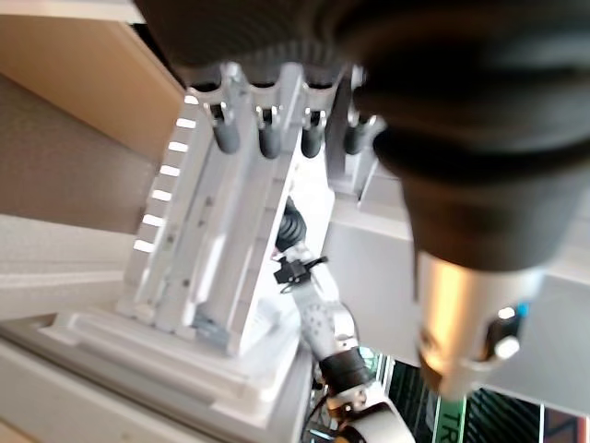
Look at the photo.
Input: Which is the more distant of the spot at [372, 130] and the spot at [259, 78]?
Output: The spot at [372, 130] is further away.
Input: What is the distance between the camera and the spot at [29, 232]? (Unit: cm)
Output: It's 81.8 centimetres away.
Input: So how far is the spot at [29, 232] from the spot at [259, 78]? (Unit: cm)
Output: It's about 102.5 centimetres.
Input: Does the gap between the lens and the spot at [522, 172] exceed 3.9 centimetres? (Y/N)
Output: Y
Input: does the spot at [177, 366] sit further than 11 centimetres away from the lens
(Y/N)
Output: Y
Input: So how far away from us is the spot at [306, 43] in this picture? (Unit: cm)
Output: The depth is 6.7 centimetres.
